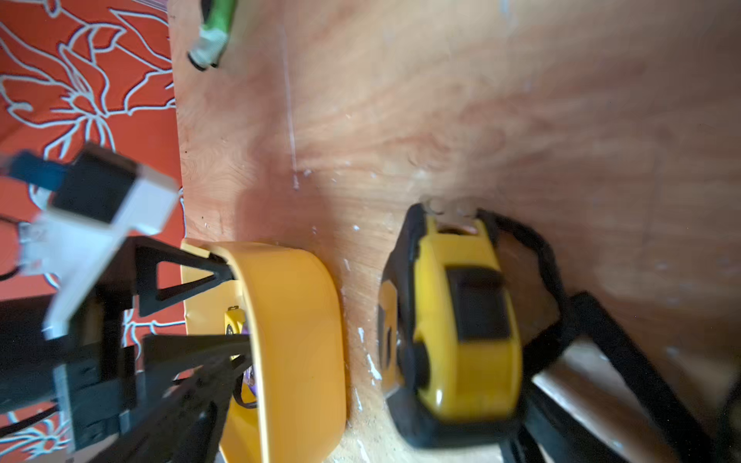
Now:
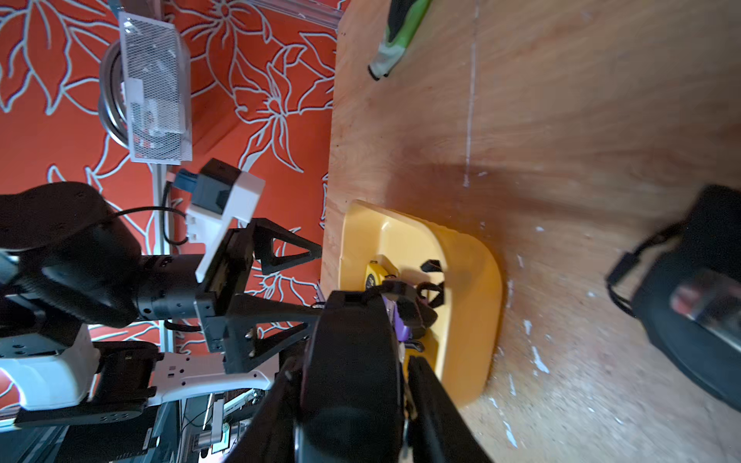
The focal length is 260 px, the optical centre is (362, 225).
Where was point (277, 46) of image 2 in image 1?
[74, 23]
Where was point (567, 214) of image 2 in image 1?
[373, 209]
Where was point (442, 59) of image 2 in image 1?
[259, 45]
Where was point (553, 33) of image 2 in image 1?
[338, 15]
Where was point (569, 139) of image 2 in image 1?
[364, 129]
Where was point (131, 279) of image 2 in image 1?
moved
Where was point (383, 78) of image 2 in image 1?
[211, 68]
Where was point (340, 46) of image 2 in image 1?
[172, 31]
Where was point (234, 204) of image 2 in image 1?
moved
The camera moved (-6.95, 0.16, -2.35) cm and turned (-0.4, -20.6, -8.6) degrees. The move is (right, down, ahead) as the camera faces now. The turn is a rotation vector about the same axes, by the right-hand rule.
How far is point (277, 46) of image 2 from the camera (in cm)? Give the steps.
In image 1: (74, 23)
Lens distortion: small, but non-square pixels can throw off triangulation
Depth ≈ 70.9 cm
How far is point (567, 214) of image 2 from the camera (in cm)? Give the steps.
In image 1: (373, 209)
Lens distortion: small
Corrected for the turn = (373, 209) rotated by (0.4, 20.6, 8.6) degrees = (475, 215)
Shift in x = 475 - 567 = -92 px
Pixels from centre = 475 - 362 = 113 px
Depth = (focal length × move right - pixels from centre × move ahead) / shift = (260 × (-6.95) - 113 × (-2.35)) / (-92) = (-1807 - (-265.55)) / (-92) = -1541.45 / (-92) = 16.8 cm
